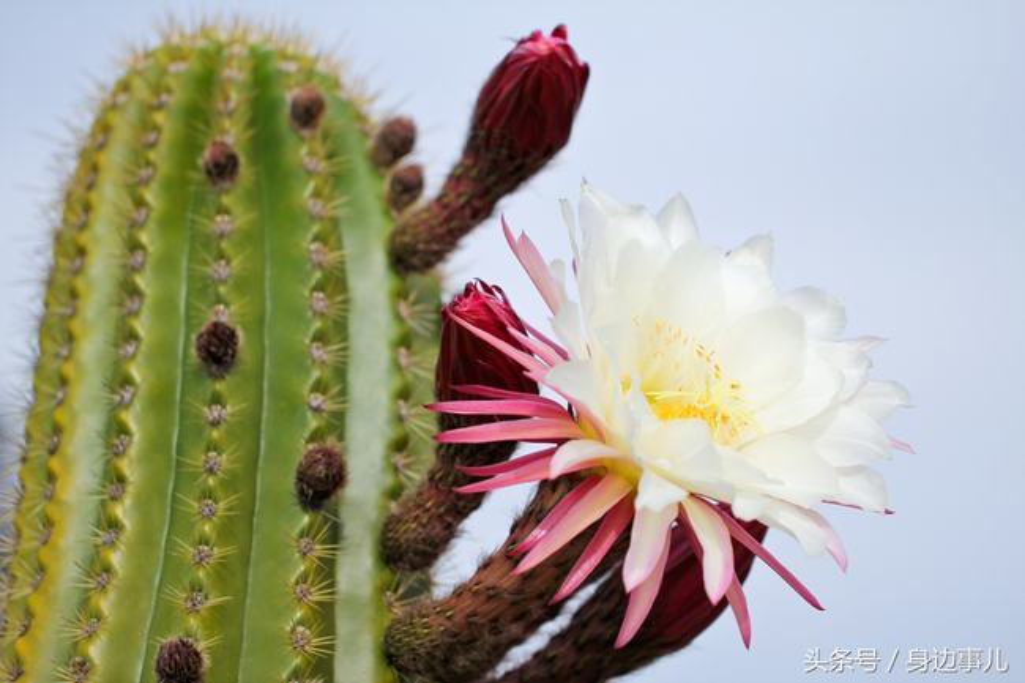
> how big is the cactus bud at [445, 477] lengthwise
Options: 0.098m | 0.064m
0.098m
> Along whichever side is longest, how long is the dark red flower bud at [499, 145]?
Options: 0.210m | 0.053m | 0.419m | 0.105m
0.105m
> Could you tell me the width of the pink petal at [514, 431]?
0.006m
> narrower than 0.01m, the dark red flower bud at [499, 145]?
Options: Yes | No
No
